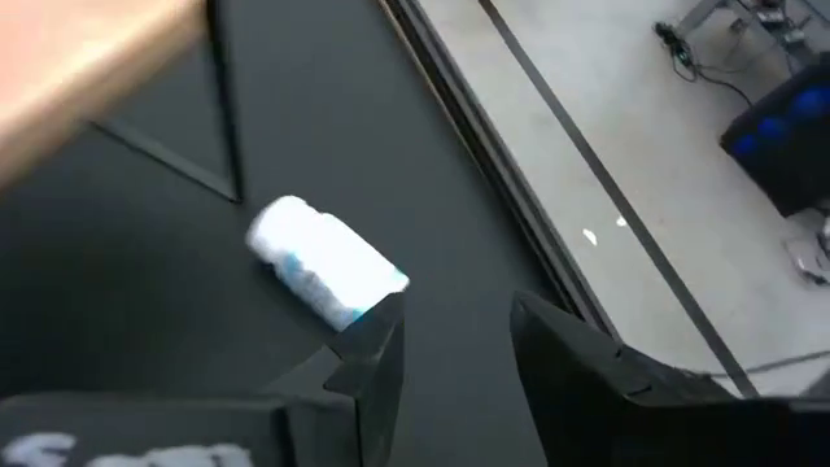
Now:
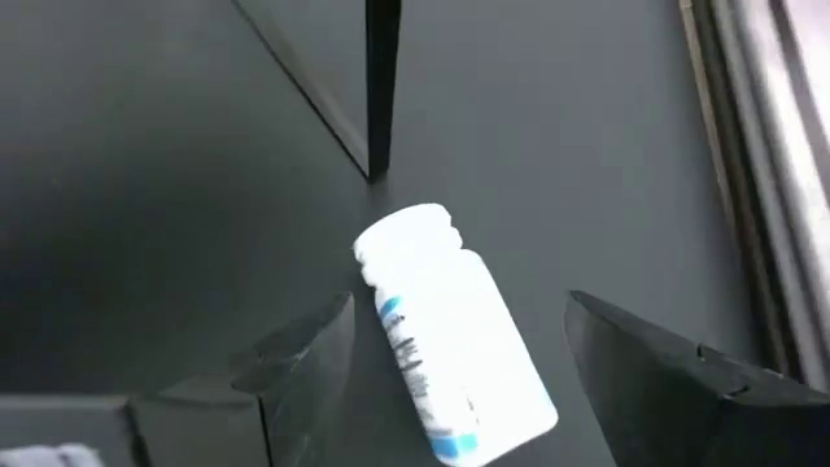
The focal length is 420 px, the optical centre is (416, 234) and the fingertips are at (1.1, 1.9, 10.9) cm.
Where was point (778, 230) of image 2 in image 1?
[495, 156]
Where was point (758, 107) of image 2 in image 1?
[455, 79]
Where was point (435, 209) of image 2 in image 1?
[293, 198]
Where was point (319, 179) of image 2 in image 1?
[197, 215]
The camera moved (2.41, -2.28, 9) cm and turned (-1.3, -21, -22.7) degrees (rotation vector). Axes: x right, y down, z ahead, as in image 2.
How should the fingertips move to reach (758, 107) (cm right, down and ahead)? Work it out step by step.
In image 1: (455, 79)
Lens distortion: small
Without the rotation = (455, 79) rotated by (1.3, 21, 22.7) degrees = (692, 110)
Disparity in x = 692 - 758 = -66 px
Pixels from centre = 692 - 416 = 276 px
Depth = (focal length * move right - pixels from centre * move ahead) / disparity = (420 * 2.41 - 276 * 9) / (-66) = (1012.2 - 2484) / (-66) = -1471.8 / (-66) = 22.3 cm
Right of the camera ~ 18.4 cm
Down from the camera ~ -6.9 cm
From the fingertips = (right, down, depth) - fingertips = (18.4, -6.9, 22.3) - (1.1, 1.9, 10.9) = (17.3, -8.8, 11.4) cm
If I closed now, would that point be between the fingertips? no
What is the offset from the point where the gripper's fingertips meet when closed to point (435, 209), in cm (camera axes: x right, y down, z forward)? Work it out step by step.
In image 1: (293, 198)
Lens distortion: small
Without the rotation = (293, 198) rotated by (1.3, 21, 22.7) degrees = (471, 176)
Disparity in x = 471 - 435 = 36 px
Pixels from centre = 471 - 416 = 55 px
Depth = (focal length * move right - pixels from centre * move ahead) / disparity = (420 * 2.41 - 55 * 9) / 36 = (1012.2 - 495) / 36 = 517.2 / 36 = 14.4 cm
Right of the camera = (x - centre x) * depth / focal length = (435 - 416) * 14.4 / 420 = 0.7 cm
Down from the camera = (y - centre y) * depth / focal length = (209 - 234) * 14.4 / 420 = -0.9 cm
From the fingertips = (right, down, depth) - fingertips = (0.7, -0.9, 14.4) - (1.1, 1.9, 10.9) = (-0.4, -2.8, 3.5) cm
If I closed now, would that point be between the fingertips? no
